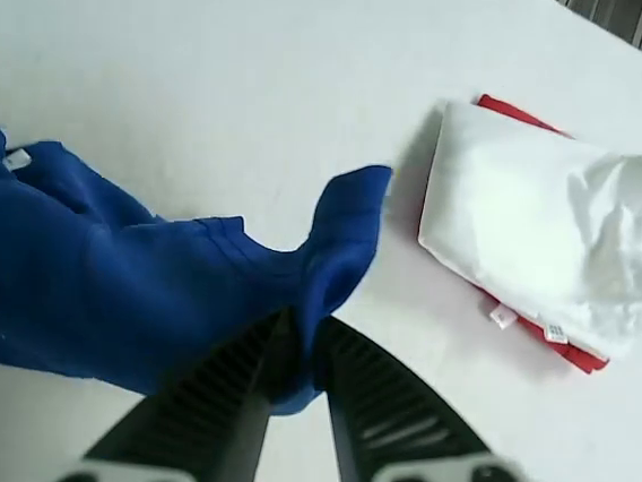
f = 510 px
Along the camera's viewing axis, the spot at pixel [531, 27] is 16.2 inches out.
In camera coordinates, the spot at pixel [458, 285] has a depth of 13.8 inches.
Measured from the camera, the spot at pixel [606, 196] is 13.5 inches away.
